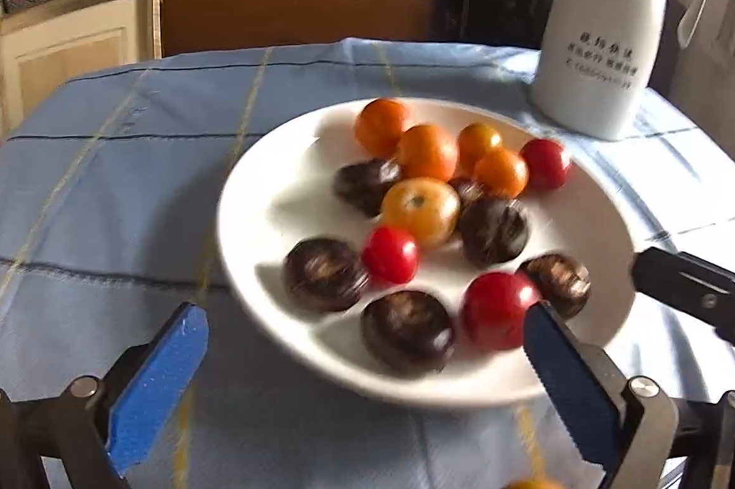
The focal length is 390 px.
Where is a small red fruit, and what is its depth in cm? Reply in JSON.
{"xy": [390, 254], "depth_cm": 19.1}
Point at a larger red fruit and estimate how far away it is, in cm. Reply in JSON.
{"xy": [544, 163], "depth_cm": 25.5}
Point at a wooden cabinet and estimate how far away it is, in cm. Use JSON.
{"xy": [68, 49], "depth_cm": 81.2}
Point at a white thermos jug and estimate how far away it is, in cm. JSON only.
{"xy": [600, 18], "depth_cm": 31.3}
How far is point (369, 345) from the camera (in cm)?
15.9
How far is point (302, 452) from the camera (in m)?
0.140
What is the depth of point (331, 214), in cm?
24.9
